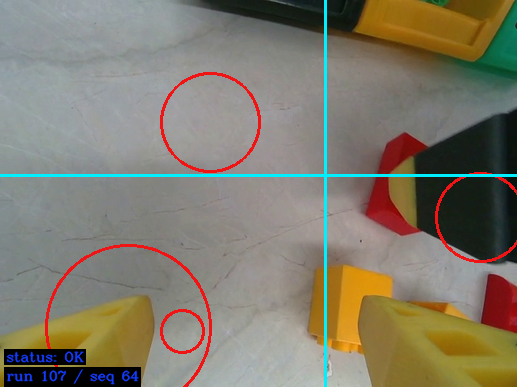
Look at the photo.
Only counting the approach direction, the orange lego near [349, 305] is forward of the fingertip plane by 5.4 centimetres.
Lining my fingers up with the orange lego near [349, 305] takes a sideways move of 4.9 centimetres right.
